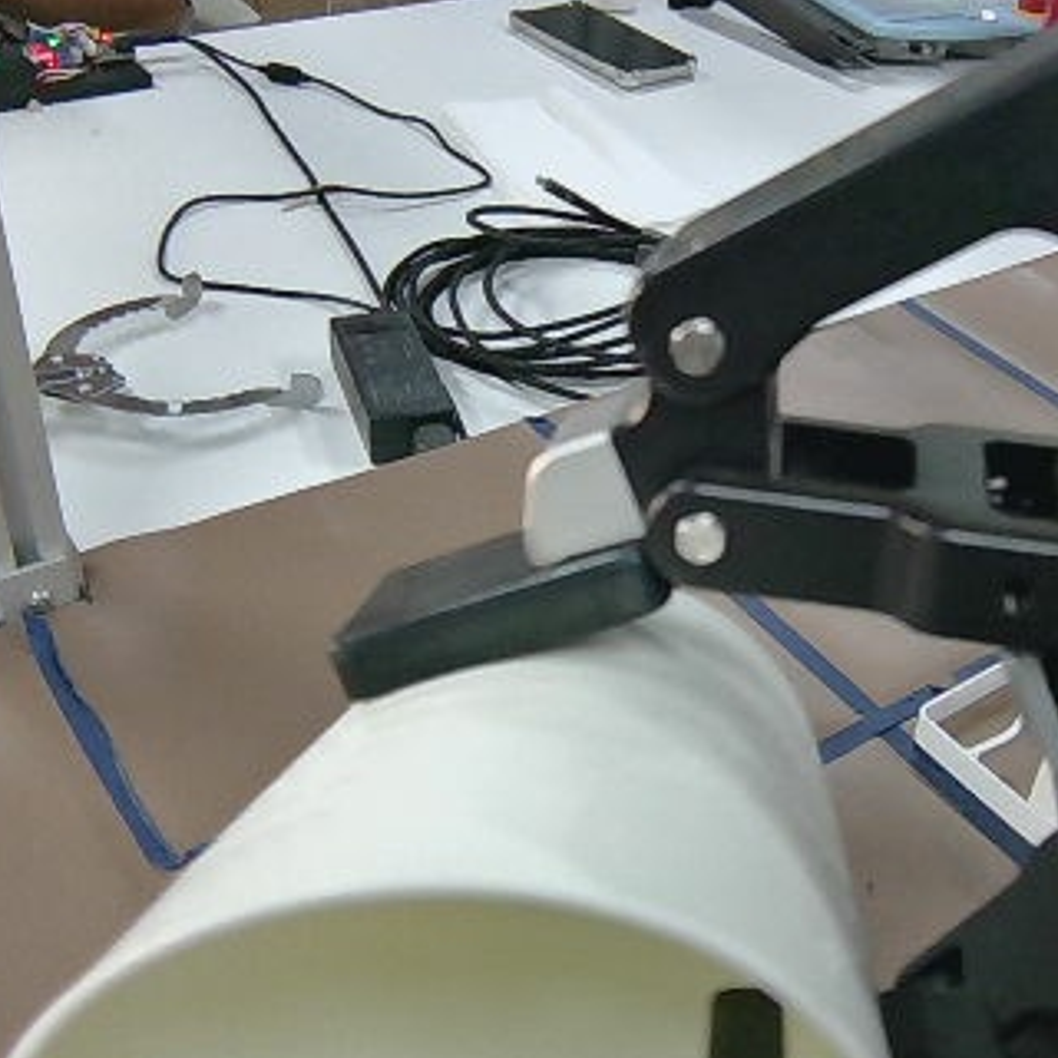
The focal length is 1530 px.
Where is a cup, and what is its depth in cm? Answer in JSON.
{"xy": [421, 990], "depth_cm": 17.6}
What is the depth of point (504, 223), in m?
1.013
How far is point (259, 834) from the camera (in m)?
0.138
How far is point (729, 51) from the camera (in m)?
1.318
